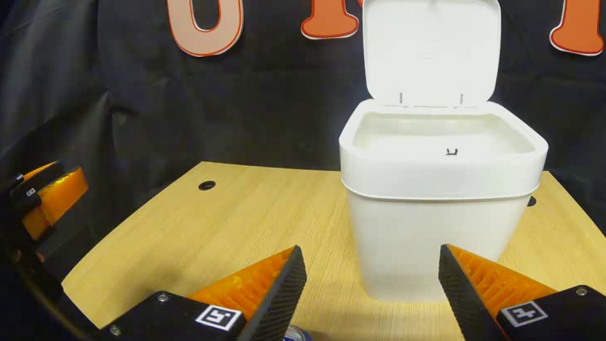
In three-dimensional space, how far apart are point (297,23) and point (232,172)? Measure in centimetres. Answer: ~47.7 cm
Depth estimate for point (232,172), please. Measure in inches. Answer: ~29.0 in
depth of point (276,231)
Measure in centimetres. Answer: ~49.7 cm
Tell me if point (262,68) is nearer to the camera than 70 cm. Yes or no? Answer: yes
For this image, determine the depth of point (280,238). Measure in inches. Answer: ~18.8 in
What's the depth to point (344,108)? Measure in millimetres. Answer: ~539 mm
